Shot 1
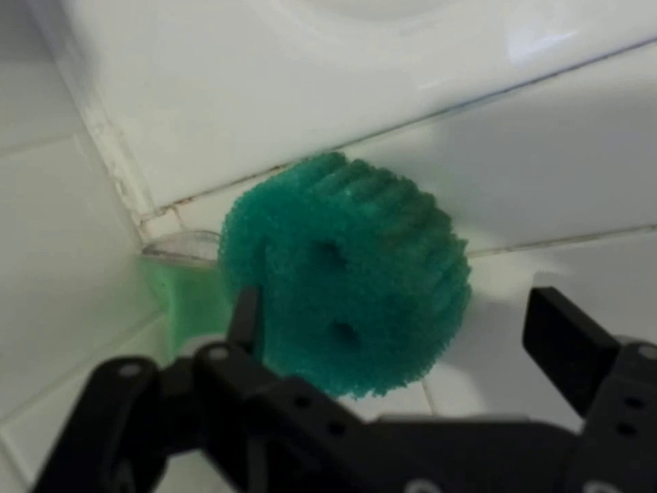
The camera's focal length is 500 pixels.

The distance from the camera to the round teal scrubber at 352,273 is 17.7 cm.
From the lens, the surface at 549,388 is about 20.3 cm away.
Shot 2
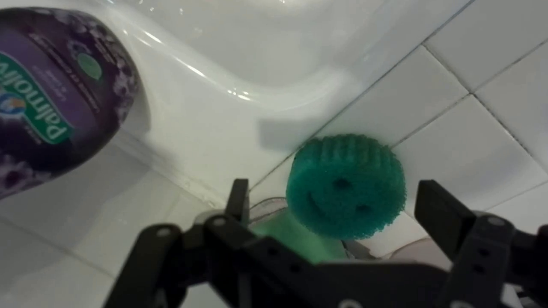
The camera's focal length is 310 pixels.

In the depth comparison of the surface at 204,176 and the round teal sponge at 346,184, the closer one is the round teal sponge at 346,184.
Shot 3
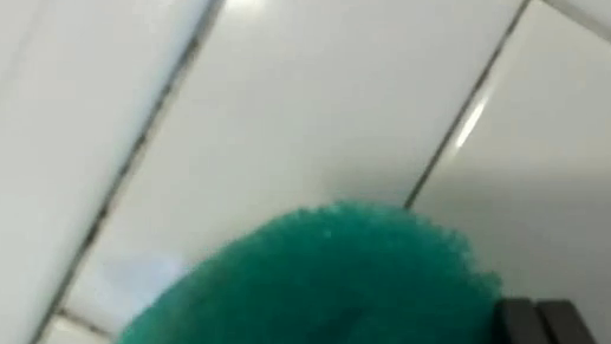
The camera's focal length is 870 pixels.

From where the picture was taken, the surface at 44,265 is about 19.7 cm away.
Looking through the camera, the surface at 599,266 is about 18.7 cm away.
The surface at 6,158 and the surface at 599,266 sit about 13.3 cm from each other.
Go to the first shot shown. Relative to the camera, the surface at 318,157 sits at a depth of 20.0 cm.
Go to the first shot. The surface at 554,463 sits 8.7 cm from the camera.
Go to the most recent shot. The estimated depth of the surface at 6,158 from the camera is 19.7 cm.
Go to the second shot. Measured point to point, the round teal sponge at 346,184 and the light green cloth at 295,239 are 10.0 cm apart.
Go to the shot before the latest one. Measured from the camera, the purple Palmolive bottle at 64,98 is 20.7 cm away.
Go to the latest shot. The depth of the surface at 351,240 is 17.0 cm.
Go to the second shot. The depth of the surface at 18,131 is 17.8 cm.
